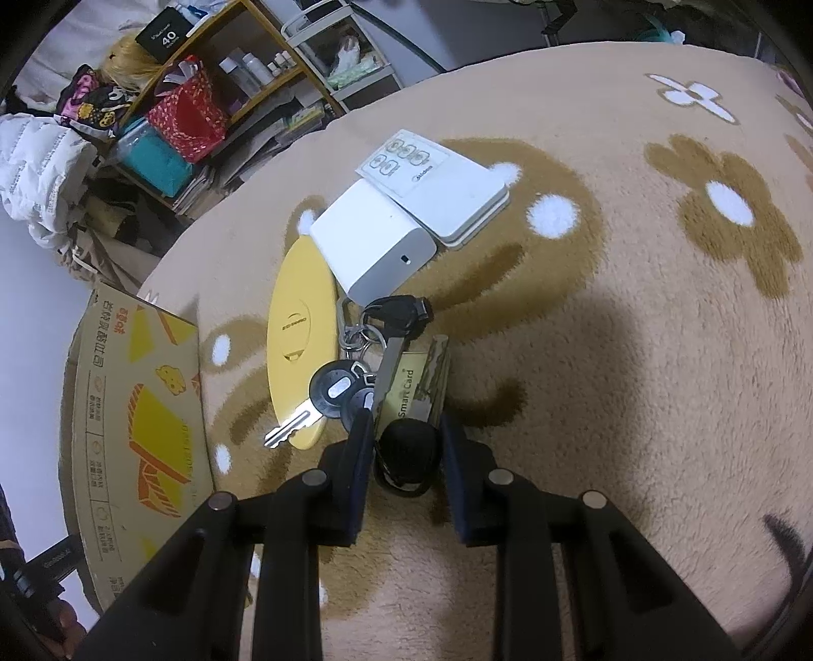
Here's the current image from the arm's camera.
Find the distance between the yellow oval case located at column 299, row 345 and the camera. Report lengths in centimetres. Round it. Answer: around 18 centimetres
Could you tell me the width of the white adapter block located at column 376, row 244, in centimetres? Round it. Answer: around 5 centimetres
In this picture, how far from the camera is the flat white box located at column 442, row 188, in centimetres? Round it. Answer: around 16 centimetres
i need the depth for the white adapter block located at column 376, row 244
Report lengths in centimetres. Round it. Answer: around 15 centimetres
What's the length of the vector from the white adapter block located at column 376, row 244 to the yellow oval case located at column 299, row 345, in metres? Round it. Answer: around 0.07 metres
